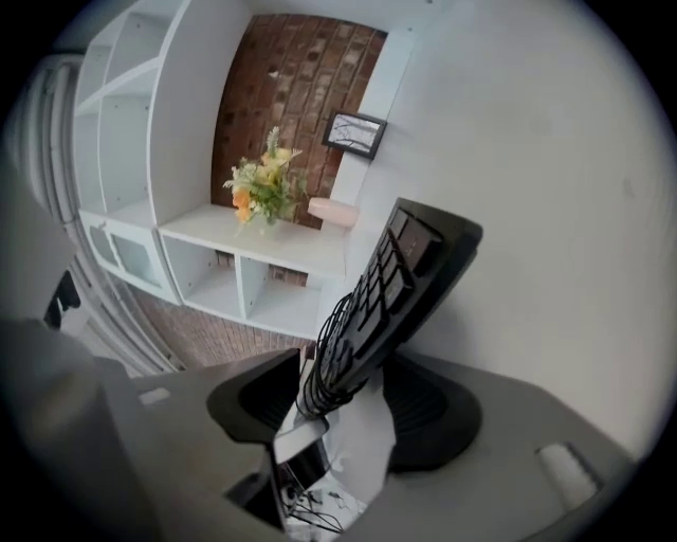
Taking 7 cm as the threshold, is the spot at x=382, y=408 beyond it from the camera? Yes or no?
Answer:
yes
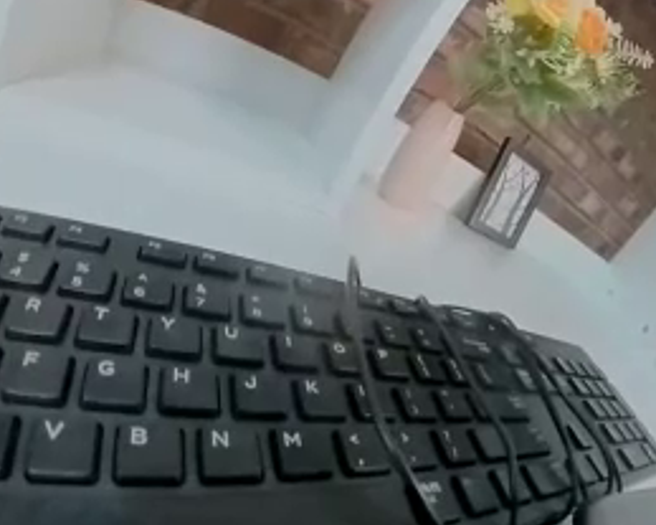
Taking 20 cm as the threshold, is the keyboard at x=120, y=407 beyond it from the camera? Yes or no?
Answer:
no
